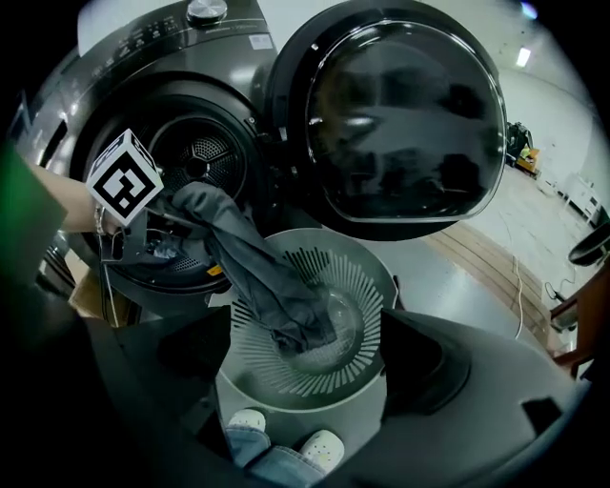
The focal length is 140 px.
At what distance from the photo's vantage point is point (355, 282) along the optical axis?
0.36m

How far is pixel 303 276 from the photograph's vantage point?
0.47 meters

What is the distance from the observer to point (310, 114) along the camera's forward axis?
150 millimetres

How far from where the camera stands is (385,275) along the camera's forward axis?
0.22m

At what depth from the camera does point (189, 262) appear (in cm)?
31.7

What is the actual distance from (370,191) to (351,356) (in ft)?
1.39

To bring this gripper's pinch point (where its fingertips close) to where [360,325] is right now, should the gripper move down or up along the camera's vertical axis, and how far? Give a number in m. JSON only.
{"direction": "down", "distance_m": 0.200}

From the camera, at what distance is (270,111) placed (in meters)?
0.18

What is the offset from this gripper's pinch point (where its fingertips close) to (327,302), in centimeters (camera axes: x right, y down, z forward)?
(8.9, 16.5, 38.5)

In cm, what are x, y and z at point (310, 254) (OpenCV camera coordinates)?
(1.5, 3.6, 39.1)

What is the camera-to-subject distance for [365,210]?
0.739 ft

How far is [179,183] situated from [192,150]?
16.2 cm

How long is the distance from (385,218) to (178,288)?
1.669 ft

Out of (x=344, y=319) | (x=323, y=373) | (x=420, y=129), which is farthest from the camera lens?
(x=344, y=319)

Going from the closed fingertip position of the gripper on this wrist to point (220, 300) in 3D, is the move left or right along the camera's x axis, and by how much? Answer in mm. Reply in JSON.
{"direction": "left", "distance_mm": 181}

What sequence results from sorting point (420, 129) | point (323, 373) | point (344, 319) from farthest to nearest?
point (344, 319) > point (323, 373) > point (420, 129)

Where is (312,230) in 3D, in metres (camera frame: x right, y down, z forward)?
(0.017, -0.026, 0.324)

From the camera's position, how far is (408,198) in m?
0.21

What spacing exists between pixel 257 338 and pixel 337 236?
1.177 ft

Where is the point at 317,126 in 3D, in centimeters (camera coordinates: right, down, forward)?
(1.8, -15.2, 16.0)

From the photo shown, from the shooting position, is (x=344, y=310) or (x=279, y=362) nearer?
(x=279, y=362)

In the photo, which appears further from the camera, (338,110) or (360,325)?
(360,325)

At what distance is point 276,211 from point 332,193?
17.0cm

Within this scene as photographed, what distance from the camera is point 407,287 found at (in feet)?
1.46

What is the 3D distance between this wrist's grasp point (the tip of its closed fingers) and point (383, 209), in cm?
21.0

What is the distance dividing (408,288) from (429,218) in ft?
1.16
